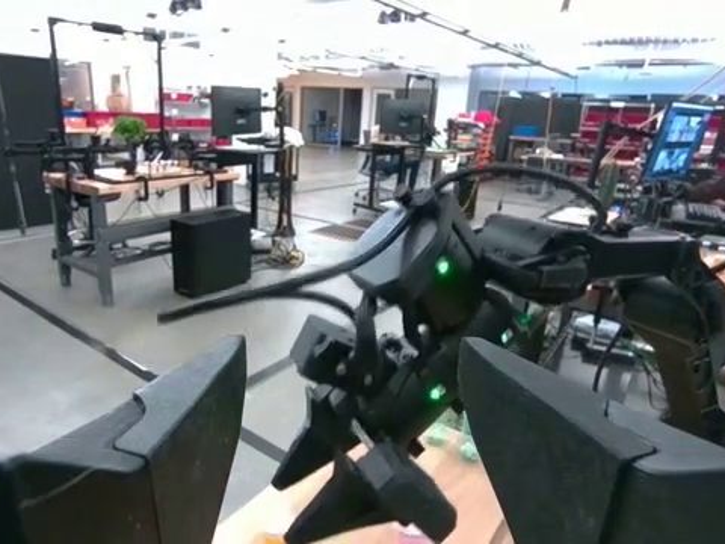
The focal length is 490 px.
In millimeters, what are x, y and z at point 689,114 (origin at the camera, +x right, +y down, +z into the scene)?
(1512, -734, 2410)

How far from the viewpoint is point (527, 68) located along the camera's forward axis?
16.929 ft

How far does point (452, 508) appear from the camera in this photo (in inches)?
12.20

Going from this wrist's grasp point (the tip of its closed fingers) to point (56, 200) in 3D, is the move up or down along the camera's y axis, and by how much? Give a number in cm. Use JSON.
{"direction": "up", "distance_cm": 52.4}

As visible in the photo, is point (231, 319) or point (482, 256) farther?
point (231, 319)

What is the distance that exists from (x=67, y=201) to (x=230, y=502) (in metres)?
2.58

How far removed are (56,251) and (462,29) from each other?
169.62 inches

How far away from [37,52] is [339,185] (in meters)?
3.45

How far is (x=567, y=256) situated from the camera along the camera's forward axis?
0.29m

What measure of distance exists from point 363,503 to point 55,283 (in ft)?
12.45

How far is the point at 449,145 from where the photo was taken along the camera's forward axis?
17.895 feet

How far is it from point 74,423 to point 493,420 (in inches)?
92.52

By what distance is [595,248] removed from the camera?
1.082 feet

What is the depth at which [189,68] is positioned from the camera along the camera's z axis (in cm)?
508.4

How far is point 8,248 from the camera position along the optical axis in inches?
155.44

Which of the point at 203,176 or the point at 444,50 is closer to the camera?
the point at 203,176

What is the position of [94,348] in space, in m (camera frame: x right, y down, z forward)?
(-1.491, 0.424, 2.578)

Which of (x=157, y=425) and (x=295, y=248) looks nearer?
(x=157, y=425)

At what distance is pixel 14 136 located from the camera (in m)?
4.03

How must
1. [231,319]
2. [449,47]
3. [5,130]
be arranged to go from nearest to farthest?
[231,319] → [5,130] → [449,47]

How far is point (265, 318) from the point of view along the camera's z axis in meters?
3.21

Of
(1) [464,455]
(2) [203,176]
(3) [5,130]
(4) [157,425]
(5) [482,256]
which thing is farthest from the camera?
(3) [5,130]

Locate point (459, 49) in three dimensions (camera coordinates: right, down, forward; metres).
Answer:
(1.005, -2.334, 5.230)

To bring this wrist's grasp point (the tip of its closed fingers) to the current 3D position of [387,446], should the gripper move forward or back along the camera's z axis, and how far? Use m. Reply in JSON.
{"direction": "forward", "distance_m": 0.197}

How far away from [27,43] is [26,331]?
2.91 meters

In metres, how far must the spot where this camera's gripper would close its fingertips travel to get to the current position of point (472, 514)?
0.43

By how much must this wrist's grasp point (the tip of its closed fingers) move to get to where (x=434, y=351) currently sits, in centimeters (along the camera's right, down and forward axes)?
(4.3, 2.8, 19.3)
